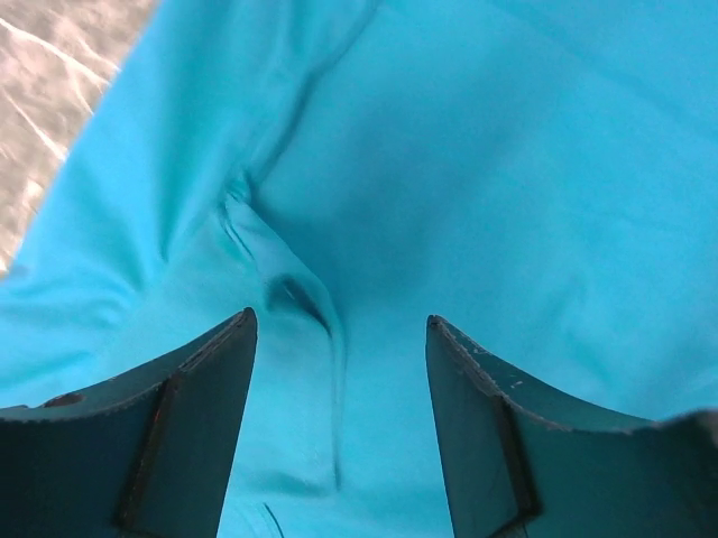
Question: So how far is the spot at pixel x=327, y=244 from the cloth seen at x=506, y=168 (centimetres)?
Answer: 9.6 cm

Question: How far is the spot at pixel x=433, y=276 from where the picture was taken (centimetres)?
Answer: 21.9 cm

Question: what depth is the cloth seen at x=506, y=168 at
Measure in centimetres.
Answer: 21.5 cm

Question: Given 9 cm, is the spot at pixel x=295, y=216 nearer the camera than that?
Answer: no

Question: How far from the camera would you say the spot at pixel x=568, y=314 is (centimetres)?
Answer: 22.6 cm

Question: Does the spot at pixel x=542, y=251 sit beyond the 33 cm mark from the camera?
Answer: no

